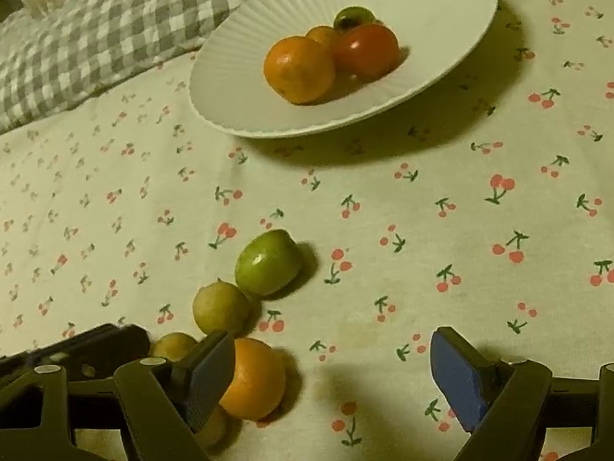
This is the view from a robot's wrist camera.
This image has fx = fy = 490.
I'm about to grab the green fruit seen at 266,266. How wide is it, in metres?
I'd estimate 0.035 m.
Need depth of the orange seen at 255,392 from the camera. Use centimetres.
The camera is 18.8 cm from the orange seen at 255,392.
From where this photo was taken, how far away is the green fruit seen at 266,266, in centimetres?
The camera is 22.6 cm from the green fruit seen at 266,266.
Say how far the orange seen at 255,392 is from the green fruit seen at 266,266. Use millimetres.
About 62 mm.
